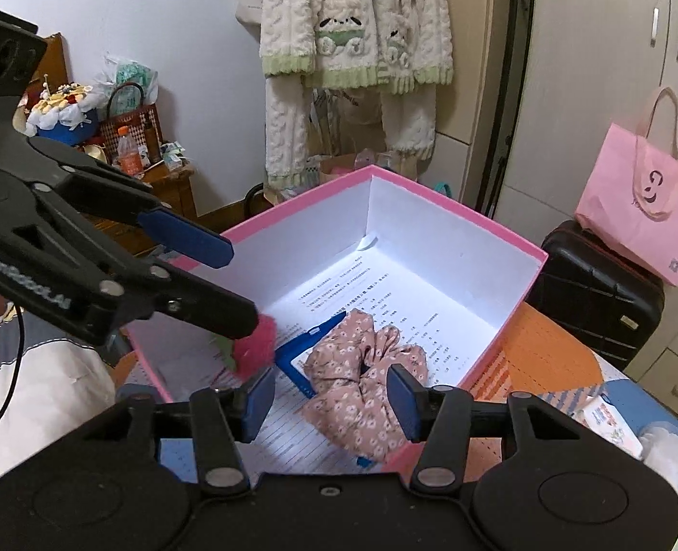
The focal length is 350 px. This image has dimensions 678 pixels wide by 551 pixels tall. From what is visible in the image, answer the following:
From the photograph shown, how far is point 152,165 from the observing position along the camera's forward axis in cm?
96.3

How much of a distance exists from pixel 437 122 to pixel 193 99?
89.8 cm

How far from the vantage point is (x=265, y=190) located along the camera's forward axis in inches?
59.33

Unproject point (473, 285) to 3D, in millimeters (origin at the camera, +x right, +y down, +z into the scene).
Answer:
(134, 9, 343)

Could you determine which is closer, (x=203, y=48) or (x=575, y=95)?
(x=575, y=95)

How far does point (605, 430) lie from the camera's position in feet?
0.763

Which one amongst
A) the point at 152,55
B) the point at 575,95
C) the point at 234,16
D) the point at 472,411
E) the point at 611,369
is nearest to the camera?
the point at 472,411

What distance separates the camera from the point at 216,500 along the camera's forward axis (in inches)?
1.87

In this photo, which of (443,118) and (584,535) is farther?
(443,118)

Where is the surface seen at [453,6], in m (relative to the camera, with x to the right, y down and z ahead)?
(0.346, -0.807, 0.812)

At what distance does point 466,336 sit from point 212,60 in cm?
132.4

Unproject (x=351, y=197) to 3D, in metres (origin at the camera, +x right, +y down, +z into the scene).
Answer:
(0.013, -0.081, 0.371)

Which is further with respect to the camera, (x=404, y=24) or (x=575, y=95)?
(x=404, y=24)

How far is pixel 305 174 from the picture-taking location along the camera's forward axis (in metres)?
1.019

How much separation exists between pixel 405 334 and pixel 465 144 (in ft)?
3.152

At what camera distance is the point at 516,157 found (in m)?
0.869

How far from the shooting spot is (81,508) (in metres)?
0.036

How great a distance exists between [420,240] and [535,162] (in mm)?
700

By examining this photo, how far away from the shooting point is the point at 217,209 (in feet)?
4.985

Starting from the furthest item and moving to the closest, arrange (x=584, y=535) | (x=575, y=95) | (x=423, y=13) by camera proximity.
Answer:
(x=423, y=13) > (x=575, y=95) > (x=584, y=535)

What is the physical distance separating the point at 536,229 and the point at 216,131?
1.215 meters

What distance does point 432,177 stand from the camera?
1.245 metres

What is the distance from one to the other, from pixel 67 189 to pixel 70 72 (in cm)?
122.1
